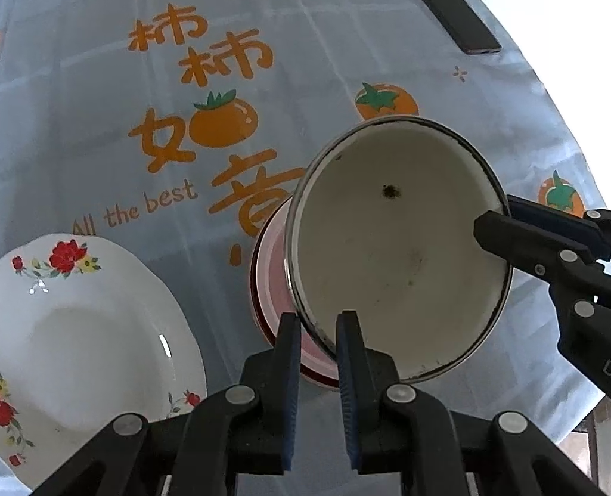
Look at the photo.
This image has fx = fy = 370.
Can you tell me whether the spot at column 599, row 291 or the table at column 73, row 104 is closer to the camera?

The spot at column 599, row 291.

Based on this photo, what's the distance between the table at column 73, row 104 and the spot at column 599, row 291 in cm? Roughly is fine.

37 cm

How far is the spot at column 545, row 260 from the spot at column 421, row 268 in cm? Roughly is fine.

Best guess: 7 cm.

